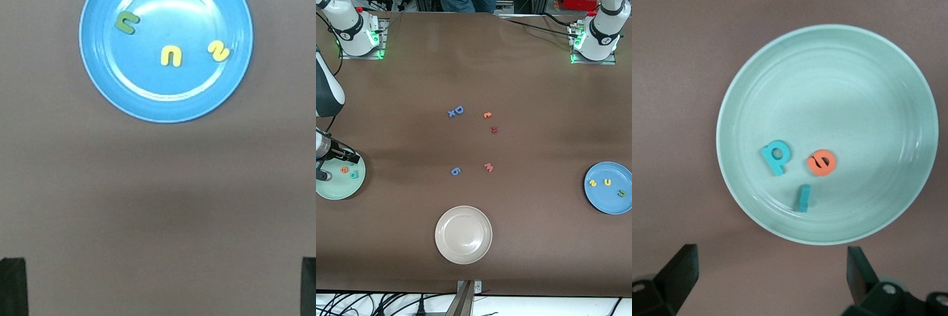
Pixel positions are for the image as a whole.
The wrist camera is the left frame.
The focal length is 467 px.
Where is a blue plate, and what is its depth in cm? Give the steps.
Pixel: (119, 81)
Opposite edges: (78, 35), (254, 35)
Size in pixels = 254 - 78 = 176 px
Physical size: about 20.1 cm
Distance = focal length * physical size / size in pixels = 467 * 20.1 / 176 = 53.3 cm
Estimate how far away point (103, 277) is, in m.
0.59
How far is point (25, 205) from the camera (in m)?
0.58
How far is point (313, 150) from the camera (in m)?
0.57
